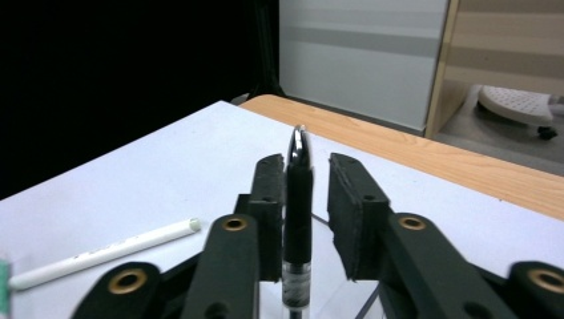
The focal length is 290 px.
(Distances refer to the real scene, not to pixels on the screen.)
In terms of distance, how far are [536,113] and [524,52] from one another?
0.46 m

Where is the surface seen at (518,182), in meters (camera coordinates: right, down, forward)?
(0.243, 0.024, 0.294)

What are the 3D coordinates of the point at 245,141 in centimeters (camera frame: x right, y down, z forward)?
(-4.7, -2.3, 37.5)

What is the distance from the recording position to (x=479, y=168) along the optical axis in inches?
12.54

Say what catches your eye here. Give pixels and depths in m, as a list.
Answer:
- black pen (298, 200): 0.088 m

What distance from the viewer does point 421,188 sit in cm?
27.3

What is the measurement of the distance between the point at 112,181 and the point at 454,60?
1287 mm

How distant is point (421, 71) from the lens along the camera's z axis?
1227 mm

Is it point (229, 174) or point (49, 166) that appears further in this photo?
point (49, 166)

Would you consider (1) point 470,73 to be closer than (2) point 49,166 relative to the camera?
No

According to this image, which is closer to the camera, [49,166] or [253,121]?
[253,121]

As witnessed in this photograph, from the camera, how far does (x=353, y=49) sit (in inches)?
53.67

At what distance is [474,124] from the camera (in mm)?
1510

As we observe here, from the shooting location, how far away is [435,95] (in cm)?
125.5

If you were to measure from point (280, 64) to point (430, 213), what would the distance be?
156.3 cm

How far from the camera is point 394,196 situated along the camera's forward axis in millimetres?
268

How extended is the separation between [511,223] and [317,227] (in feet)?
0.51

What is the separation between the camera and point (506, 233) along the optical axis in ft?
0.73
